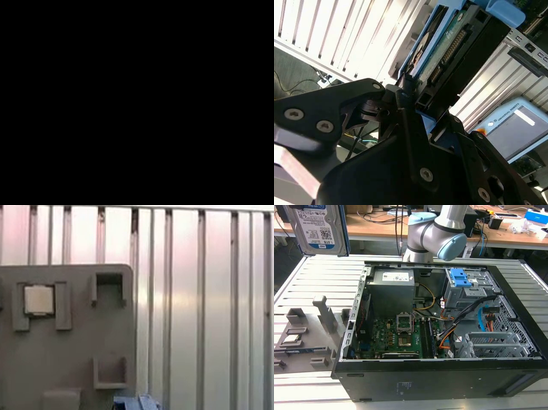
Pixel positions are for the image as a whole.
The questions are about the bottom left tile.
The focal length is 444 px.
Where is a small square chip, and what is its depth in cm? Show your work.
Pixel: (36, 299)
Edges: (39, 284), (39, 315)
Apparent size = 315 - 284 = 31 px
Physical size ≈ 3.5 cm
Distance from the camera = focal length × physical size / apparent size = 444 × 3.5 / 31 = 50.1 cm
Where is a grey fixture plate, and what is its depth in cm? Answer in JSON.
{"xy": [39, 357], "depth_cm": 49.8}
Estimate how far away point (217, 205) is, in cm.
52.9
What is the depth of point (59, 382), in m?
0.498
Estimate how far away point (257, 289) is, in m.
0.527
